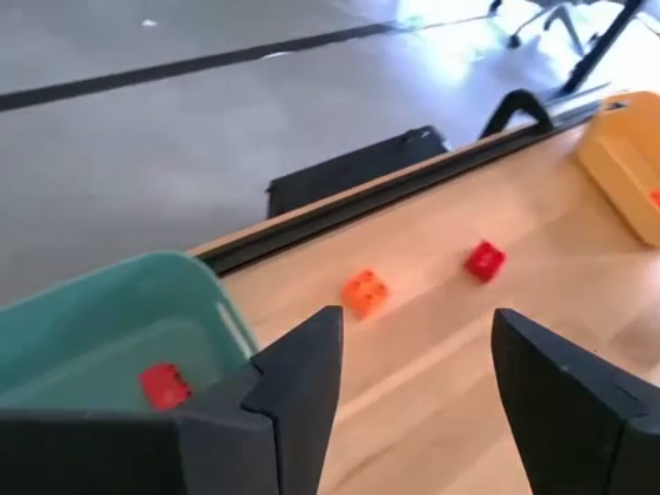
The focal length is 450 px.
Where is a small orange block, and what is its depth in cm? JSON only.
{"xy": [366, 293], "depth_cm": 40.1}
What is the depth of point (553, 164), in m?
0.60
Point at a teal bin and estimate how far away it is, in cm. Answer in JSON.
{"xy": [54, 352], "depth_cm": 30.9}
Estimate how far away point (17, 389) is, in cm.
30.7
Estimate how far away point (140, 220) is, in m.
1.33
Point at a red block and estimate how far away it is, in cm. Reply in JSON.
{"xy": [486, 260], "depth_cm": 45.7}
